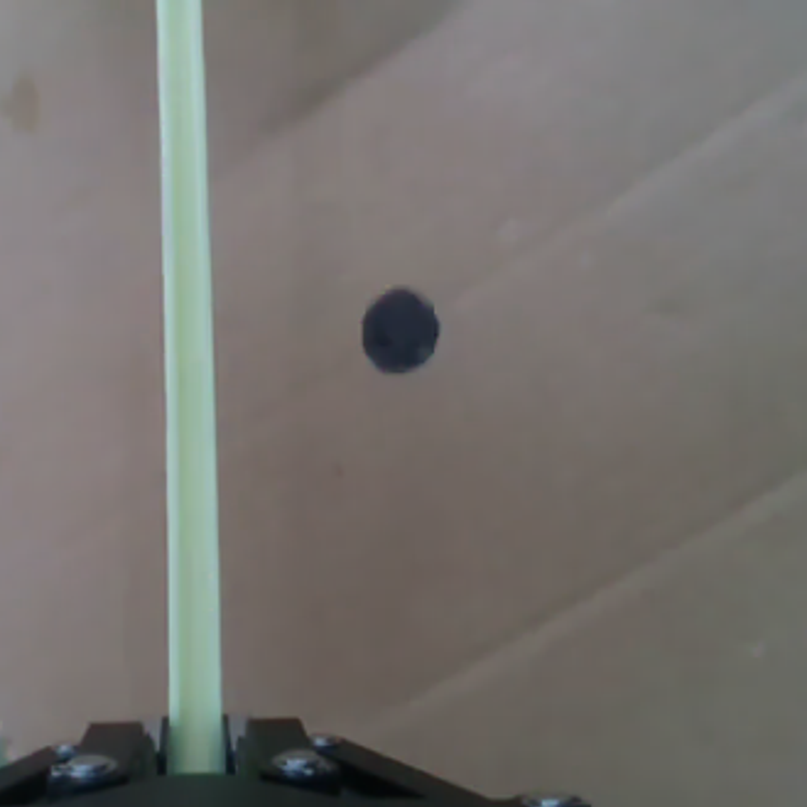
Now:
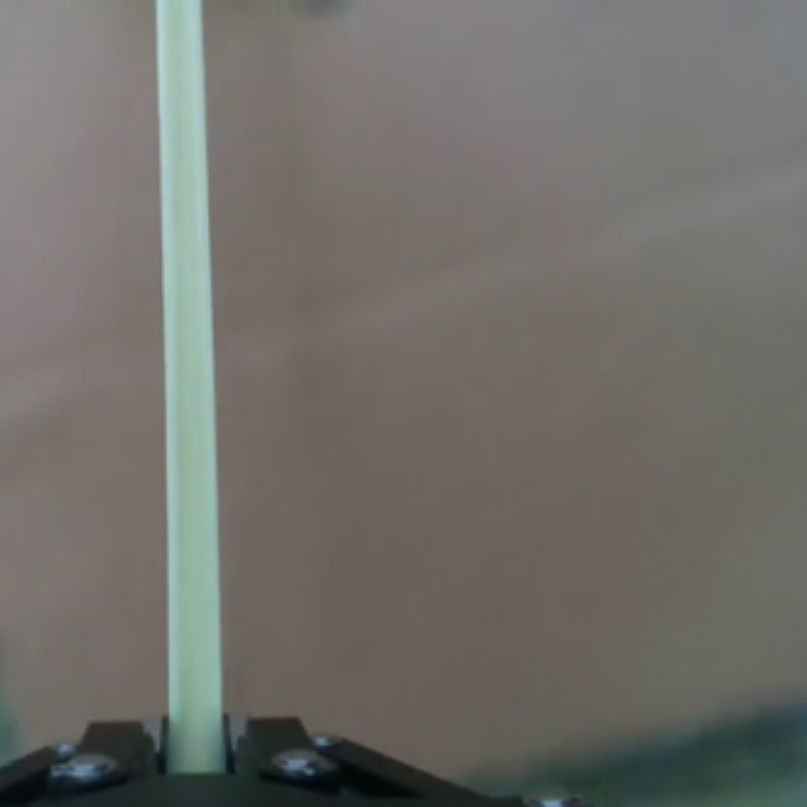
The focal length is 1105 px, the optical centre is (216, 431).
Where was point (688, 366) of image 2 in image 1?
[640, 491]
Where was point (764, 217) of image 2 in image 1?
[662, 344]
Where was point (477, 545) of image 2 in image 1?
[499, 705]
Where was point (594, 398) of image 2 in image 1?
[565, 540]
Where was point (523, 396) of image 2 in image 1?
[499, 553]
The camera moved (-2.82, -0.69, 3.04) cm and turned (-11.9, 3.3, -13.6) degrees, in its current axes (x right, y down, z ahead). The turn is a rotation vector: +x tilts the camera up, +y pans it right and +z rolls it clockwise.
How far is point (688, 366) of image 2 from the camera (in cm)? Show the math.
Same point in image 1: (640, 491)
Lens distortion: small
Corrected for the turn = (640, 491) rotated by (11.9, -3.3, 13.6) degrees = (571, 353)
Disparity in x = 571 - 688 = -117 px
Pixels from centre = 571 - 216 = 355 px
Depth = (focal length * move right - pixels from centre * move ahead) / disparity = (1105 * (-2.82) - 355 * 3.04) / (-117) = (-3116.1 - 1079.2) / (-117) = -4195.3 / (-117) = 35.9 cm
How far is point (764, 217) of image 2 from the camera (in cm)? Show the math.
Same point in image 1: (662, 344)
Lens distortion: small
Corrected for the turn = (662, 344) rotated by (11.9, -3.3, 13.6) degrees = (637, 215)
Disparity in x = 637 - 764 = -127 px
Pixels from centre = 637 - 216 = 421 px
Depth = (focal length * move right - pixels from centre * move ahead) / disparity = (1105 * (-2.82) - 421 * 3.04) / (-127) = (-3116.1 - 1279.84) / (-127) = -4395.94 / (-127) = 34.6 cm
